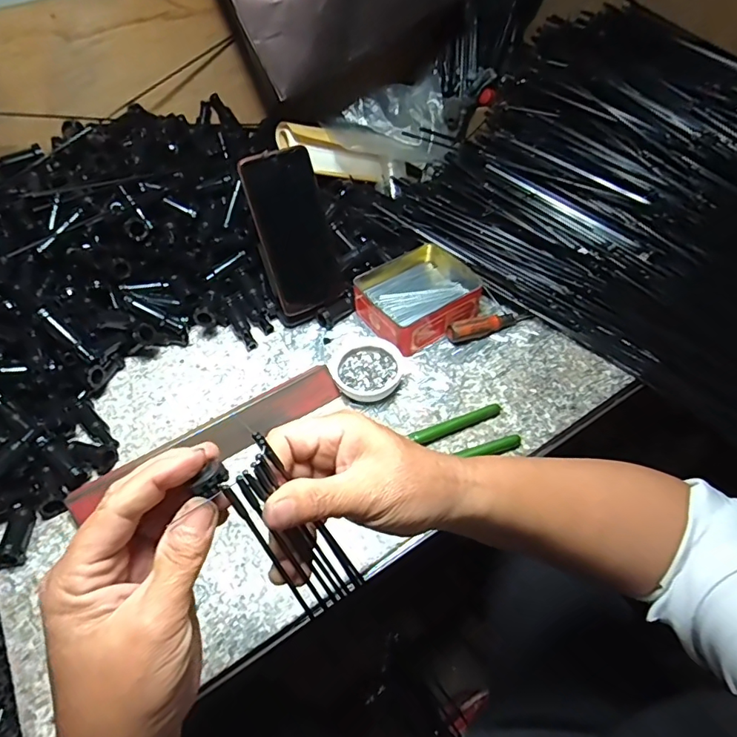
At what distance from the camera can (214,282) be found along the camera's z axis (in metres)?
0.59

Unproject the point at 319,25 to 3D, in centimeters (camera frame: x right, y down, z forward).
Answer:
(-5.7, -40.5, 58.9)

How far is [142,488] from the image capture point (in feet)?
0.71

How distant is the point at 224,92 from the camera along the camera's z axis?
687 millimetres

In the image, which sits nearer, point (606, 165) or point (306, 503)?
point (306, 503)

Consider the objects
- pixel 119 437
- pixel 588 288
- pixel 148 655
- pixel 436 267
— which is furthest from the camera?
pixel 436 267

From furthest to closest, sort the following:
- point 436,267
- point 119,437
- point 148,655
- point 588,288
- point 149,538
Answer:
point 436,267 → point 588,288 → point 119,437 → point 149,538 → point 148,655

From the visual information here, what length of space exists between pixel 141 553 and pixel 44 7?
616mm

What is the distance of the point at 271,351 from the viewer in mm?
567

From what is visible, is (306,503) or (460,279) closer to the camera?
(306,503)

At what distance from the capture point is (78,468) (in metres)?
0.46

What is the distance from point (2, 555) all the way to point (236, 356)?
27.3cm

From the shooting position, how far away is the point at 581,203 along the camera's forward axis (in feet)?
1.91

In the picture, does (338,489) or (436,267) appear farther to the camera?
(436,267)

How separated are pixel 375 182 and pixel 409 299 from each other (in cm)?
21.6

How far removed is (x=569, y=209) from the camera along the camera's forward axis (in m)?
0.58

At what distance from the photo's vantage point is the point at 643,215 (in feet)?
1.81

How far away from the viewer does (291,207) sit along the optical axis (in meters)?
0.54

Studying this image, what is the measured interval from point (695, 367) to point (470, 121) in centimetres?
49.2

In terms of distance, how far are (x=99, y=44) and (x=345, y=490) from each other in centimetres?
62.1

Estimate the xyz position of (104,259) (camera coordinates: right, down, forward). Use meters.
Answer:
(-0.287, -0.119, 0.541)

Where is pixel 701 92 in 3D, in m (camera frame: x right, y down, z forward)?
(0.369, -0.306, 0.553)
